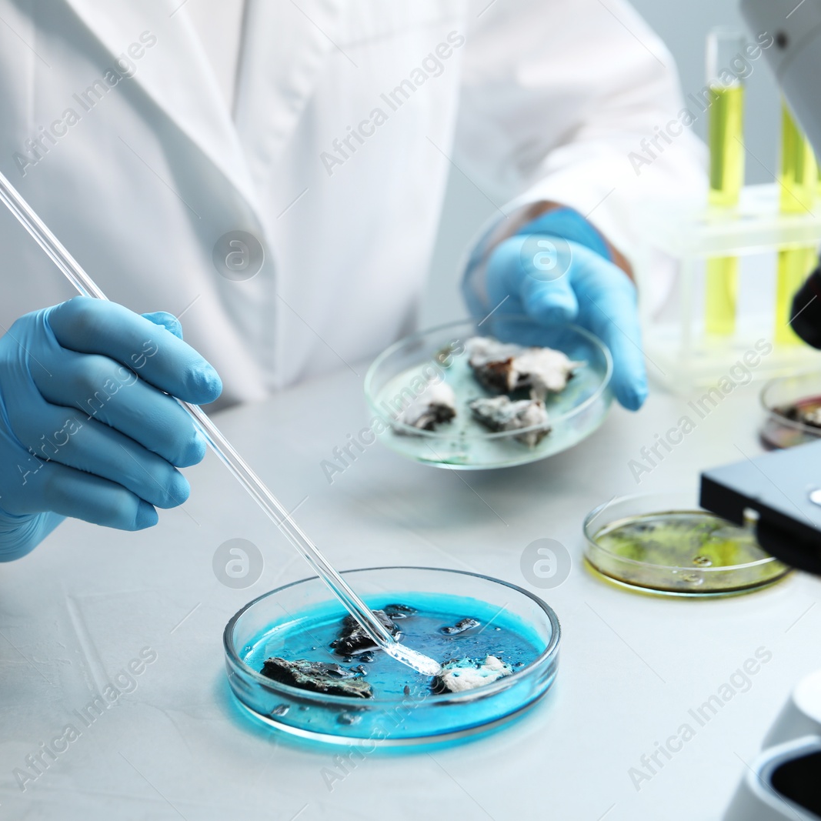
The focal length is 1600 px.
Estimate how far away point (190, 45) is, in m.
0.65
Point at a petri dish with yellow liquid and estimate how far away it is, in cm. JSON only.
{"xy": [675, 547], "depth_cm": 54.4}
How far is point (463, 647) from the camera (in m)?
0.49
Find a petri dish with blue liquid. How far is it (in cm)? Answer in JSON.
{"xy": [380, 683], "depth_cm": 47.1}
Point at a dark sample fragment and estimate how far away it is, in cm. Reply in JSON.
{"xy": [316, 677], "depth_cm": 47.1}
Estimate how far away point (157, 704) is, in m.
0.48
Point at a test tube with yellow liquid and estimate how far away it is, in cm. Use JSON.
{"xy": [724, 168], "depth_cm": 67.7}
